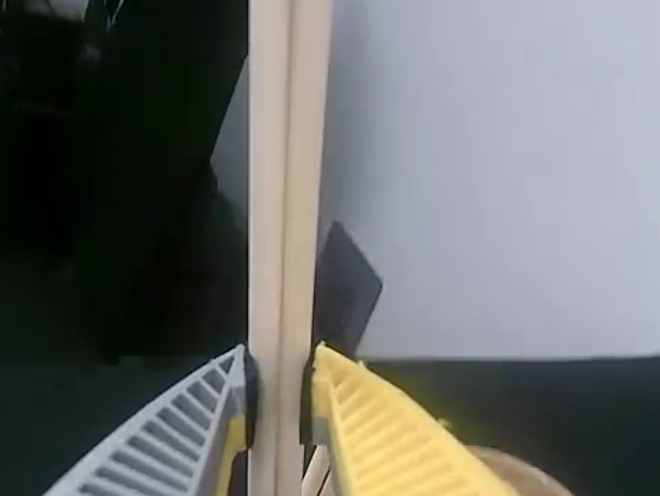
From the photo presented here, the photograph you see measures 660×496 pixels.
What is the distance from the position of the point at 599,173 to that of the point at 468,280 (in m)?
0.272

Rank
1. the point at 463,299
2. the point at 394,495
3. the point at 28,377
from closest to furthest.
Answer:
the point at 394,495
the point at 28,377
the point at 463,299

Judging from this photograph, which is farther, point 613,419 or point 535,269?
point 535,269

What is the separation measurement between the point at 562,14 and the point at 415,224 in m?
0.410

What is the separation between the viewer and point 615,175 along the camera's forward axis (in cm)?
79.8

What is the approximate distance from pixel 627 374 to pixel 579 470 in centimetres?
17.4

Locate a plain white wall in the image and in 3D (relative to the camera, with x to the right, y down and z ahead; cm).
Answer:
[526, 139], at (28.0, -15.5, 91.5)

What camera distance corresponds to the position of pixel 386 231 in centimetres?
119.2

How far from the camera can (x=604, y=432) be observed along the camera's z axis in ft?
1.791

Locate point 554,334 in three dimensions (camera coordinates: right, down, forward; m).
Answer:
(0.306, 0.118, 0.871)

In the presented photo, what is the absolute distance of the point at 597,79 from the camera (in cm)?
81.7

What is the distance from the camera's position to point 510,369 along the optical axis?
0.589m

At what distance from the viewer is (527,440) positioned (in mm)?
512

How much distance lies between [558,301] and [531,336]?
6.9 cm

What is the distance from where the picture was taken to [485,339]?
979mm

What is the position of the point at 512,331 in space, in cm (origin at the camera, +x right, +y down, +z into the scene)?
(26.7, 12.2, 93.5)

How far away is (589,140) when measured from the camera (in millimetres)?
830

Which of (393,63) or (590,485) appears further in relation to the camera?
(393,63)
